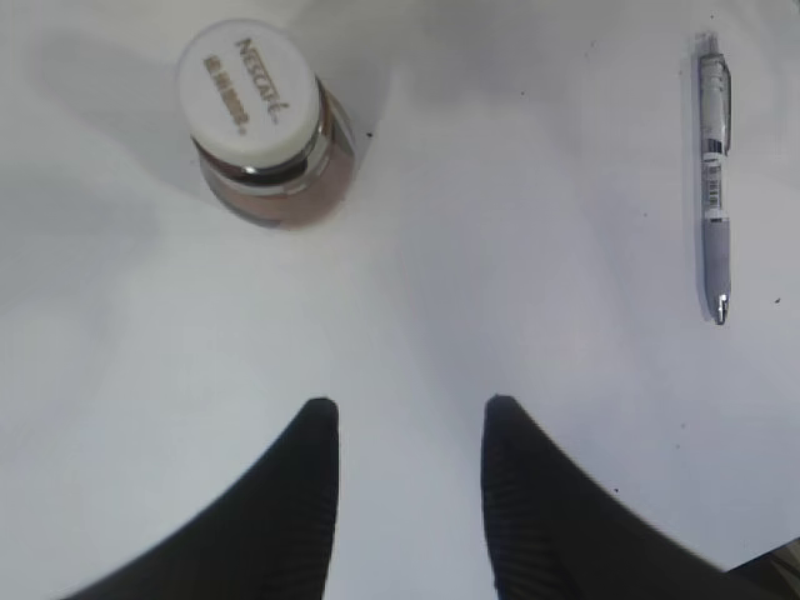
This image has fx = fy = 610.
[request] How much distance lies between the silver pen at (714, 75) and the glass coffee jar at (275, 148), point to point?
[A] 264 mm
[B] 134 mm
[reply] A
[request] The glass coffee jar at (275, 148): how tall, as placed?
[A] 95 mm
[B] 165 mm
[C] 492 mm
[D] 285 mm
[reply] B
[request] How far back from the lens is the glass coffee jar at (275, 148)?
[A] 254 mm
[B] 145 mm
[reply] B
